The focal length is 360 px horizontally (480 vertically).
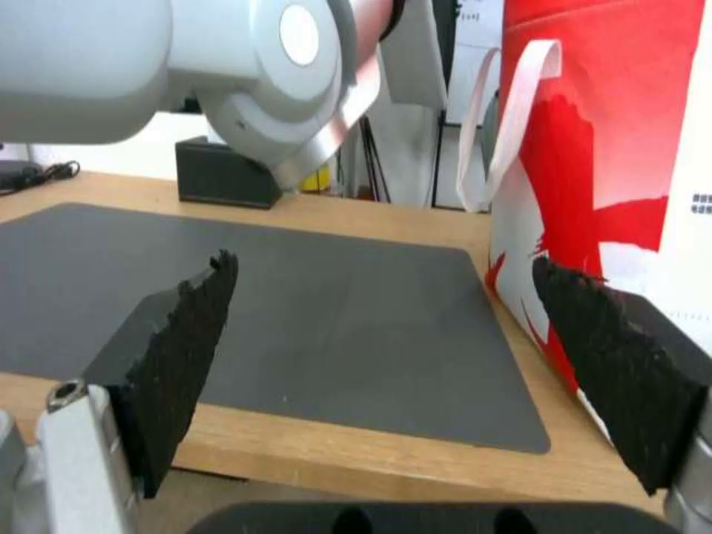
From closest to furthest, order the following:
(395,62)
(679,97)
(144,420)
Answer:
(144,420)
(679,97)
(395,62)

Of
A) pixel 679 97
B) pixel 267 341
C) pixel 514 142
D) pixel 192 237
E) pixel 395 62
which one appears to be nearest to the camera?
pixel 679 97

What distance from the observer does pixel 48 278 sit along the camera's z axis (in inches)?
17.91

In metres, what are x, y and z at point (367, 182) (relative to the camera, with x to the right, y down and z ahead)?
(0.081, -0.533, 2.916)

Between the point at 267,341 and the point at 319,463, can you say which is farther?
the point at 267,341

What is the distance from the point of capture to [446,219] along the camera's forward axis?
784 millimetres

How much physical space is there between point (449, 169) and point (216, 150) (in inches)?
95.04

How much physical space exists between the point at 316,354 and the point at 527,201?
24.3cm

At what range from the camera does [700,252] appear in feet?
0.835

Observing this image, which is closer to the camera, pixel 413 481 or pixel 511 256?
pixel 413 481

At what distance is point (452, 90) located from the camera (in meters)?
2.584

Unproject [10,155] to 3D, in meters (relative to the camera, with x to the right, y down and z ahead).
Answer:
(-0.886, -0.220, 0.888)

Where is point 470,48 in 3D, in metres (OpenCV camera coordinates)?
(0.801, -1.177, 2.495)

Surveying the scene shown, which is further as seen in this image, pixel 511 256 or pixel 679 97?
pixel 511 256

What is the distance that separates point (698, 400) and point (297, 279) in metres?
0.455

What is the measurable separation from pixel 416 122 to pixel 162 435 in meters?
2.941

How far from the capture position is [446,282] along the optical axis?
52.4 cm

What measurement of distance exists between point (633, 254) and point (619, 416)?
23.2 cm

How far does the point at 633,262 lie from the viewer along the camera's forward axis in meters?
0.267

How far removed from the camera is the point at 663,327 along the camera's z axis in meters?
0.083

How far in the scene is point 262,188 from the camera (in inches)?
29.08

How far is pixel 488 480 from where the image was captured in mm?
267
